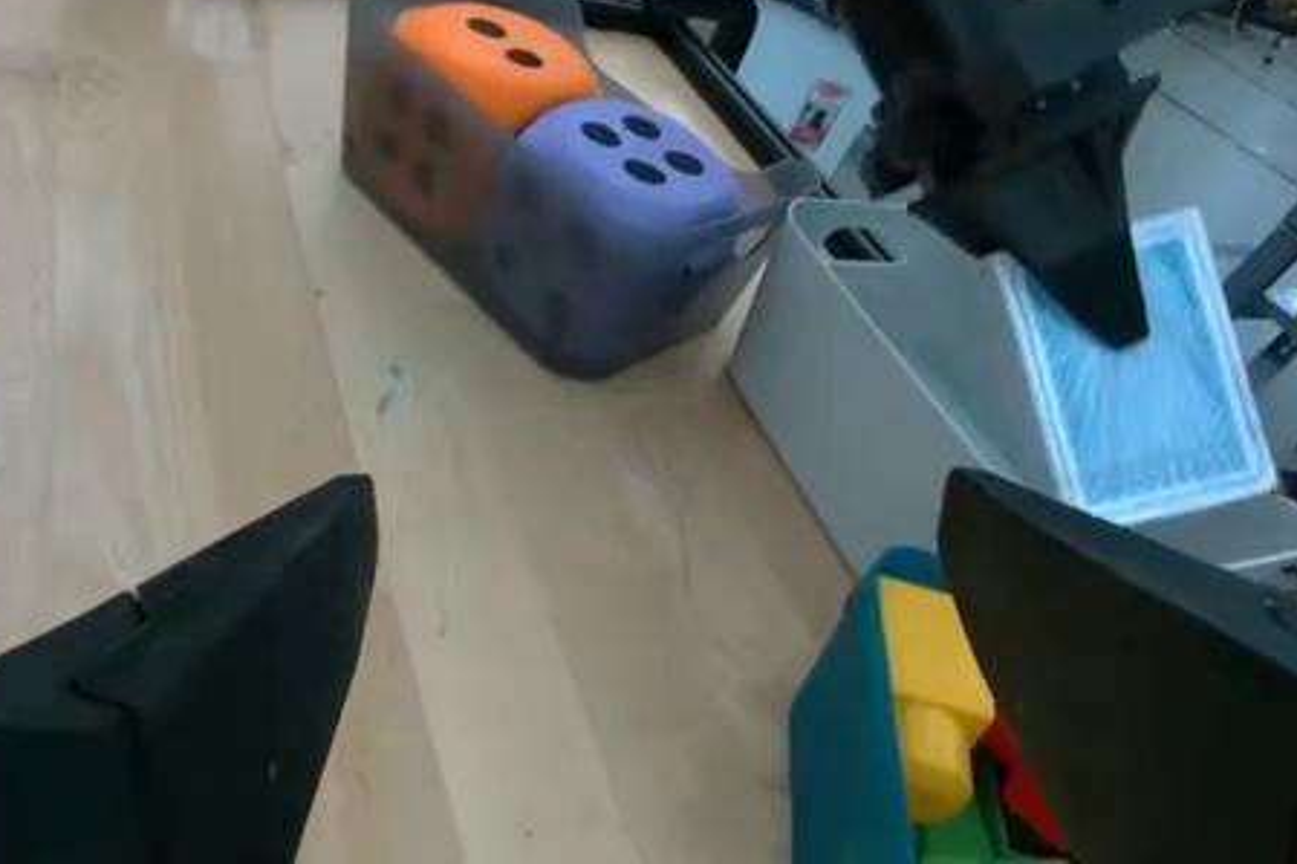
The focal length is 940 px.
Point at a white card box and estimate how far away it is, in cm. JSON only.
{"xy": [1139, 388], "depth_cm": 28.9}
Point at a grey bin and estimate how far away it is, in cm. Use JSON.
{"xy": [894, 374], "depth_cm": 32.3}
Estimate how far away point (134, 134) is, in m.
0.41
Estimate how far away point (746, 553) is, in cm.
34.4
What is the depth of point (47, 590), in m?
0.25
